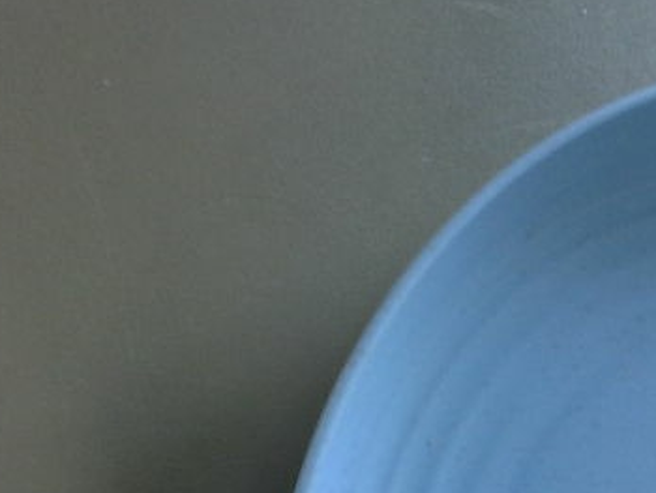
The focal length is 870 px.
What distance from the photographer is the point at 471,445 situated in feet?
0.536

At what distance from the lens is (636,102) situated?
0.161 metres

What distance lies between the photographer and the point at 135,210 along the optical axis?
16.7cm

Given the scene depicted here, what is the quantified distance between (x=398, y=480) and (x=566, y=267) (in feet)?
0.174

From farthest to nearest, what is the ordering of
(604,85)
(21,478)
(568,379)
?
(604,85) > (568,379) > (21,478)

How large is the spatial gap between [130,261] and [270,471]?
0.048 metres

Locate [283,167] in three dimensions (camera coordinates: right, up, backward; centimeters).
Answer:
(-0.9, 1.6, -17.6)

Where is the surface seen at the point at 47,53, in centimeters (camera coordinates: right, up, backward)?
(-5.5, 3.8, -16.9)

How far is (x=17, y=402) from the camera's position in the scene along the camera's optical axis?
15.5 centimetres

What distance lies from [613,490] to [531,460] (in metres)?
0.018

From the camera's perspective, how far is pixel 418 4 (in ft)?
0.623

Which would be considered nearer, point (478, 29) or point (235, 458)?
point (235, 458)

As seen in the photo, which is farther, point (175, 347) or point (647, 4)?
point (647, 4)

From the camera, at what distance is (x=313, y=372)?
0.169 m

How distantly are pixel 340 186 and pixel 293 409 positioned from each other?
0.046 metres

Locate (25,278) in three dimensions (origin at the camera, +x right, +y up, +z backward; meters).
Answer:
(-0.056, -0.006, -0.160)

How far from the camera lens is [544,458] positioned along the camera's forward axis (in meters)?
0.169

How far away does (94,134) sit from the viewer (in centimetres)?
16.8

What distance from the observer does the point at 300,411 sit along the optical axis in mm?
166

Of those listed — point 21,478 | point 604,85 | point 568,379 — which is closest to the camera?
point 21,478

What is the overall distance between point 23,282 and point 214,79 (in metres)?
0.055

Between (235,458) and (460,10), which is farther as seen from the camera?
(460,10)

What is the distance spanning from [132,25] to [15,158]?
3.6cm
